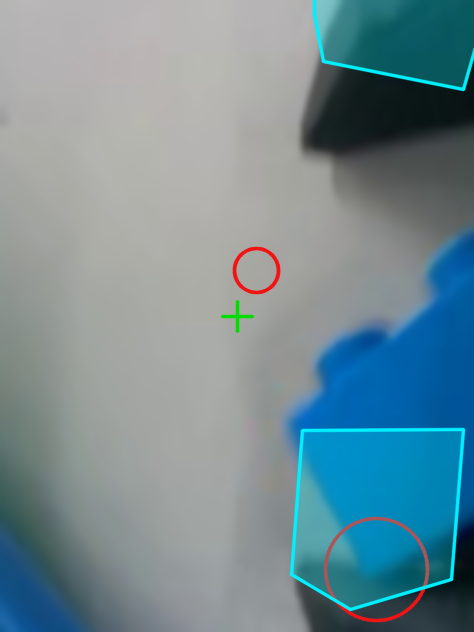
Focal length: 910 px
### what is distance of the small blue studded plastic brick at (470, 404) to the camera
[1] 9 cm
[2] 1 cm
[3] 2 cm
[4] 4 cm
1

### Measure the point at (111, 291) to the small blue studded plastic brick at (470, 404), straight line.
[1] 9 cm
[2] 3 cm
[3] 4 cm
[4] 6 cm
4

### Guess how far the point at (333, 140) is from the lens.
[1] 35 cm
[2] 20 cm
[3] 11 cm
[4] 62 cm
3

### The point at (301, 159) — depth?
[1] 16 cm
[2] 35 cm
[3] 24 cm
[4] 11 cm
4

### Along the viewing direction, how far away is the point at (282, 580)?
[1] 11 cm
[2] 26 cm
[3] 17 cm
1

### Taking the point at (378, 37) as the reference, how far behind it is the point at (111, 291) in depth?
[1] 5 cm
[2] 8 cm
1

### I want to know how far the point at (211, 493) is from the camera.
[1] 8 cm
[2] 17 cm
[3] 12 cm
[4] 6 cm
3

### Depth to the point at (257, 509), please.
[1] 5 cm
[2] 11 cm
2

